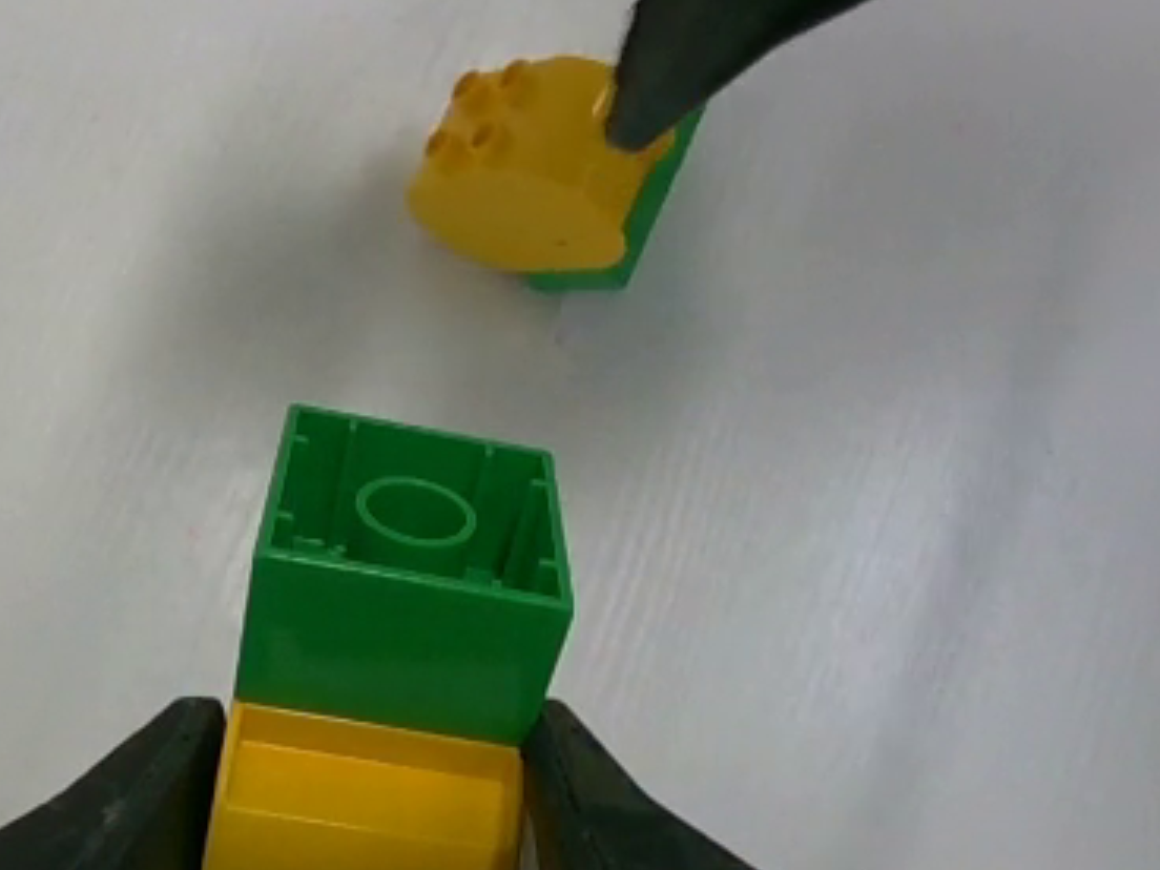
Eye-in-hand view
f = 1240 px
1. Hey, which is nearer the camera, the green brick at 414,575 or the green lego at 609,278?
The green brick, it seems.
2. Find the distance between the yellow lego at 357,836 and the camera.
It's roughly 12.7 cm from the lens.
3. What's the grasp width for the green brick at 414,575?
Somewhere near 3.2 cm.
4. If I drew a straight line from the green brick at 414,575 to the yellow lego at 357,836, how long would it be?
My estimate is 2.8 cm.
